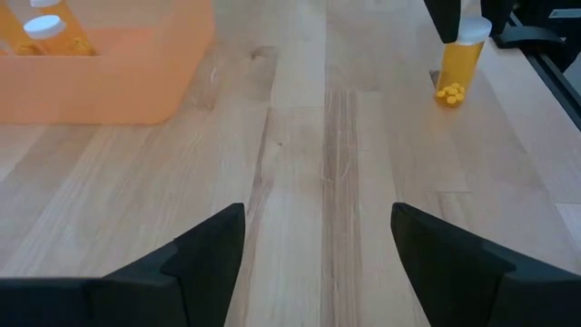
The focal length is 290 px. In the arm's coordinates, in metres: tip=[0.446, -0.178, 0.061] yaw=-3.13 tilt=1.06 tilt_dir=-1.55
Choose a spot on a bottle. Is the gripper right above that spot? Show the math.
Bottle: pixel (463, 50)
Spot straight below the gripper: (315, 278)
Gap right in the picture ≈ 0.109 m
Gap up in the picture ≈ 0.134 m
Picture right, in the arm's axes = (cos(yaw), sin(yaw)) = (cos(-3.13), sin(-3.13)) = (-1.000, -0.012)
Picture up, in the arm's axes = (-sin(yaw), cos(yaw)) = (0.012, -1.000)
Move = gap right * picture right + gap up * picture up = 0.109 * (-1.000, -0.012) + 0.134 * (0.012, -1.000) = (-0.107, -0.135) m
New position = tip + move = (0.446, -0.178) + (-0.107, -0.135) = (0.339, -0.313) m
Distance to move = sqrt((-0.107)^2 + (-0.135)^2) = 0.172 m
Lined up (within 0.02 m)? 0.172 >= 0.02, so no
